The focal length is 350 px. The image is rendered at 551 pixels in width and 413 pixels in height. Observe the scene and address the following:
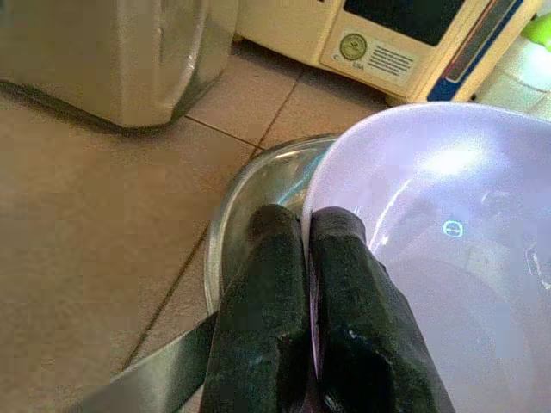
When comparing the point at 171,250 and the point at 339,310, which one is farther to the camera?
the point at 171,250

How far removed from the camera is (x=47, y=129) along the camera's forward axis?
17.5cm

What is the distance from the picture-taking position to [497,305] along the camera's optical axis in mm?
143

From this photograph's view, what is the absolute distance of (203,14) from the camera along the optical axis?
0.550 ft

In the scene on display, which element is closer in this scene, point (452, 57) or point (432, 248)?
point (432, 248)

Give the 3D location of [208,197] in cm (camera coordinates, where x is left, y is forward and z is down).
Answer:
(3.5, 17.4, -0.5)

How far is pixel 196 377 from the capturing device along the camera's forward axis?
0.215 feet

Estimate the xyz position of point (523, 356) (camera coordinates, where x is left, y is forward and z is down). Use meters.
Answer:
(-0.094, 0.131, 0.057)

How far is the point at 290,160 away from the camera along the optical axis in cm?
16.8

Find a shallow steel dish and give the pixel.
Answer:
(250,206)

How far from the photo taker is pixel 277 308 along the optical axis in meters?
0.061

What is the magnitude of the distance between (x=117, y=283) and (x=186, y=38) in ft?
0.379

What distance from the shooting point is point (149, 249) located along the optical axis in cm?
14.6

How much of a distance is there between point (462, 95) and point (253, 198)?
205mm

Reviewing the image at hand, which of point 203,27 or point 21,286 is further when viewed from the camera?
point 203,27

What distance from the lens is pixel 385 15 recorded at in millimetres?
236

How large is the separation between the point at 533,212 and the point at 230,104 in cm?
18.2

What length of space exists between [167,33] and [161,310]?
4.61 inches
